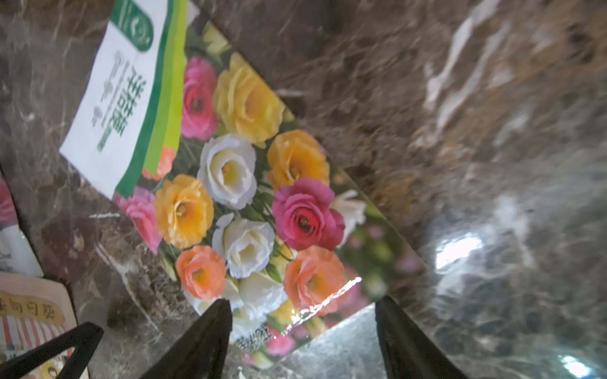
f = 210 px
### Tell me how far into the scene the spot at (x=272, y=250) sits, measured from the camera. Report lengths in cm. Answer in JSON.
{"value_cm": 10.6}

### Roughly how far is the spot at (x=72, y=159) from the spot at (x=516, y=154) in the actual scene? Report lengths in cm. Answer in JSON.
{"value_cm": 22.9}

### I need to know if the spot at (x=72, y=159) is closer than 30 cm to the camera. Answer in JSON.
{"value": true}

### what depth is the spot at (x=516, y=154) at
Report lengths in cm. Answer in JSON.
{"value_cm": 7.2}

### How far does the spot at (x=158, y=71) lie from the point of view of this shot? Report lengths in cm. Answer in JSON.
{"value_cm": 10.4}

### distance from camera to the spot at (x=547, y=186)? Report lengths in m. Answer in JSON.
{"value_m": 0.072}

